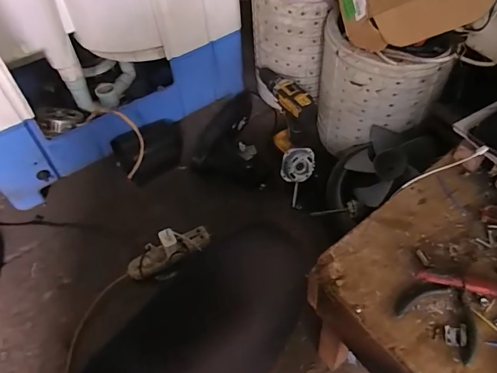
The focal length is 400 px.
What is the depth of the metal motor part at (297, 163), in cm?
94.2
